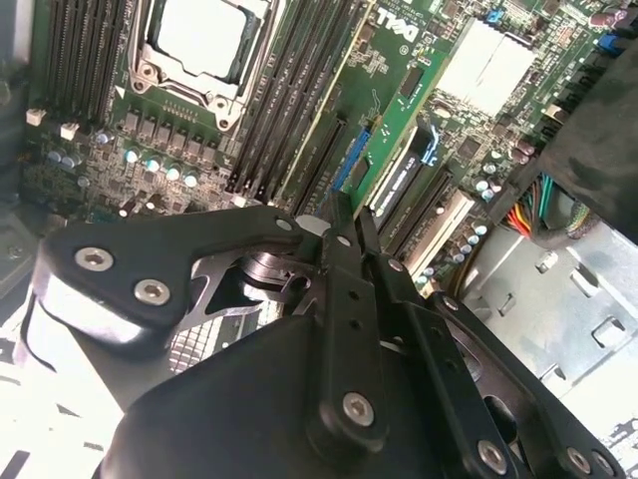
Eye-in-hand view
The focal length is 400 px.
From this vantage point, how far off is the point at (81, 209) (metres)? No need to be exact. Approx. 0.29 m
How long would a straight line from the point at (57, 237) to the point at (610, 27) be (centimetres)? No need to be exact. Approx. 29 cm
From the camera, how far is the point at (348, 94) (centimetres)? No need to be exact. Approx. 25 cm
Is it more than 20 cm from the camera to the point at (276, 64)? Yep
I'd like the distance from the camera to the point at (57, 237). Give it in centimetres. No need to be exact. Approx. 7 cm
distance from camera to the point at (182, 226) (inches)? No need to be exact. Approx. 4 in
